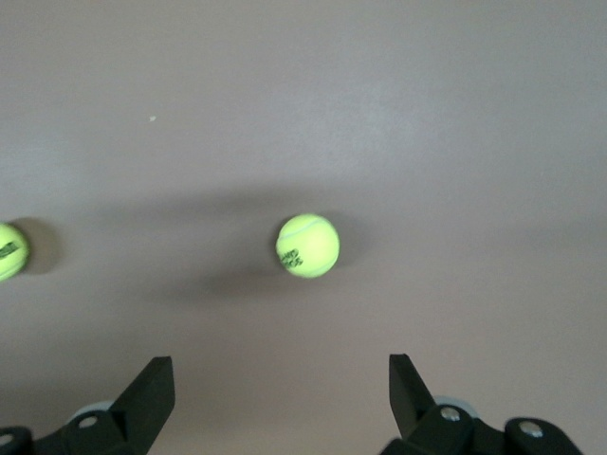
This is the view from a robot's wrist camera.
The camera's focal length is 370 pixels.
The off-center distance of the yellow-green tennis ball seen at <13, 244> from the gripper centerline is 0.305 m to the left.
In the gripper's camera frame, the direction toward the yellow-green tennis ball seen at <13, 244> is up.
